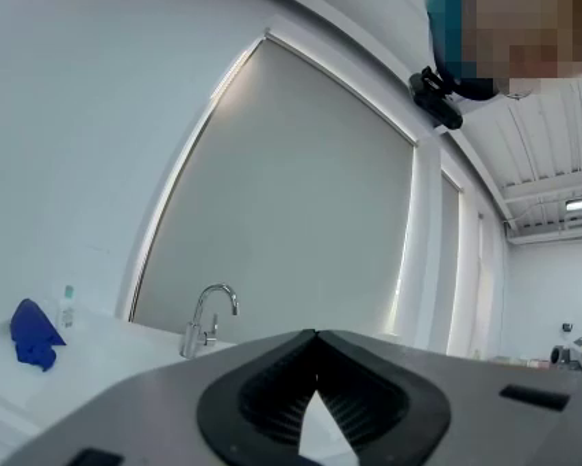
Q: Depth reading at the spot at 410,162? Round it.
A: 162 cm
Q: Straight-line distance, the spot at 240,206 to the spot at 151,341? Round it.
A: 64 cm
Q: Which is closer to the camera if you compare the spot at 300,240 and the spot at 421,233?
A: the spot at 300,240
